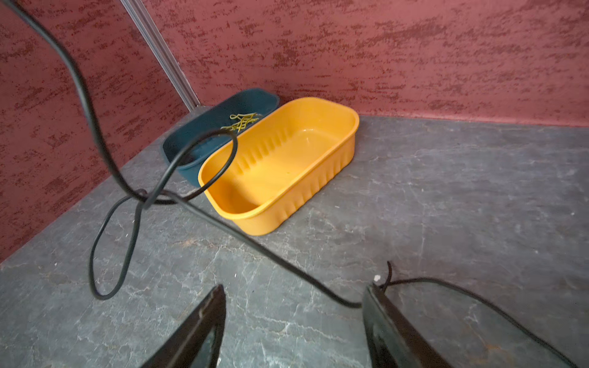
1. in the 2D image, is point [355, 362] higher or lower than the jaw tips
lower
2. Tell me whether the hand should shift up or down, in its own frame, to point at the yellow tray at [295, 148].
down
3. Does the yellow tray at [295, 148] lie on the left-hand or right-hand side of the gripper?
right
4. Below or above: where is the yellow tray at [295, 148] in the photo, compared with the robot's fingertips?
above
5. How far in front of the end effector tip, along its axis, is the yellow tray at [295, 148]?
318 millimeters
